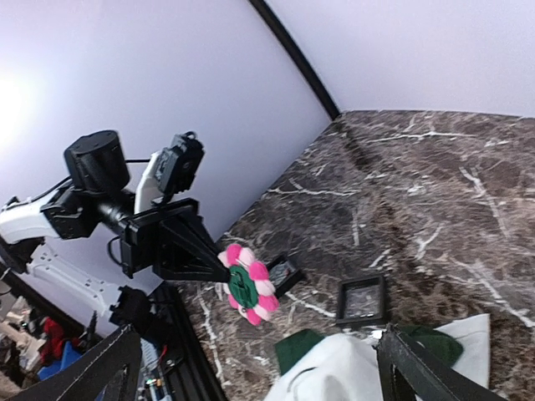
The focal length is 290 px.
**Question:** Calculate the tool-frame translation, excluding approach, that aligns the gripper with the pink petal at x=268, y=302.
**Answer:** Right 6 millimetres, down 82 millimetres.

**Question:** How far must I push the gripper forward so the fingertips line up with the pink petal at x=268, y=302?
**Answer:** ~101 millimetres.

